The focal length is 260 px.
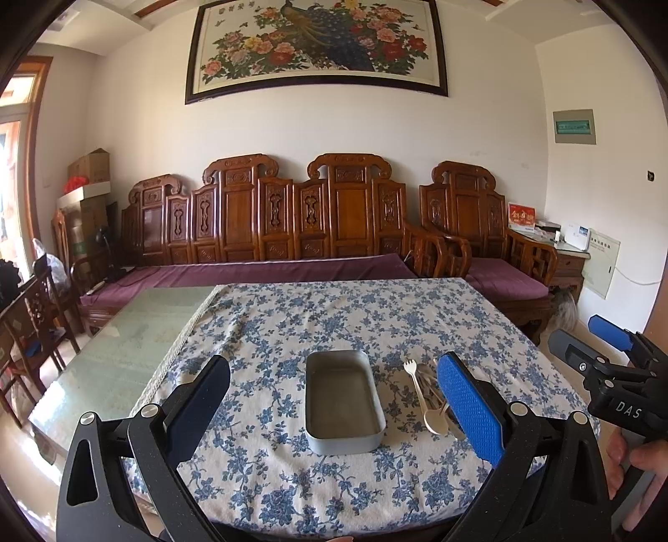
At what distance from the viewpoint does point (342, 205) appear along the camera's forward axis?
4.941ft

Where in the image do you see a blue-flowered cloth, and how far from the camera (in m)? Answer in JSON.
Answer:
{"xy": [334, 316], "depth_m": 0.724}

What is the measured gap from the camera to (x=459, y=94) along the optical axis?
1.273 metres

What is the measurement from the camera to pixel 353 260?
1471mm

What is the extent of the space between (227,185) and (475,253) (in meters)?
1.708

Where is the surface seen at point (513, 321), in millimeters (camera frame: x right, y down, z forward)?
(943, 196, 1097)

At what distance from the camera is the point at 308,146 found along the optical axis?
143.2cm

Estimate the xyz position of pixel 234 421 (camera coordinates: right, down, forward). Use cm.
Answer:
(-17.9, 24.7, 38.9)

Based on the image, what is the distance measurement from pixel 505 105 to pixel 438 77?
61.6 cm

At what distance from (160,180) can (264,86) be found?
0.959 metres

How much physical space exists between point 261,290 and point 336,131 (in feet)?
3.733

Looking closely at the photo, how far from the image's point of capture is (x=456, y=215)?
5.007ft

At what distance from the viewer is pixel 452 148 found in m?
1.437

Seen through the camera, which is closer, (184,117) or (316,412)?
(316,412)

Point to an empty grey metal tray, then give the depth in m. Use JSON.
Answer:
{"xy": [342, 400], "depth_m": 0.444}

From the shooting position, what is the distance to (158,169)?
1.401 metres

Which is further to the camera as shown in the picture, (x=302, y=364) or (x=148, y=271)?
(x=148, y=271)

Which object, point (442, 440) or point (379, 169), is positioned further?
point (379, 169)

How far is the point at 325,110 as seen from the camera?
4.406 feet
